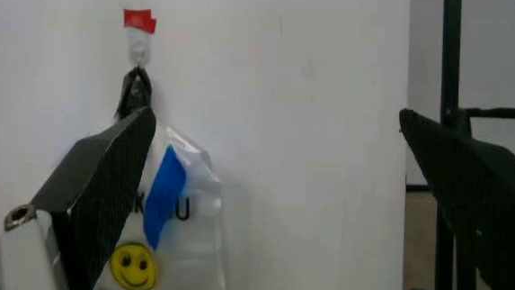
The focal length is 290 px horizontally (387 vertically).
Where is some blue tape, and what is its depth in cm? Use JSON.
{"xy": [171, 176], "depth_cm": 47.4}
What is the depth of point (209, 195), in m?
0.490
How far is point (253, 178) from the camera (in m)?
0.545
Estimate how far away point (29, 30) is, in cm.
52.8
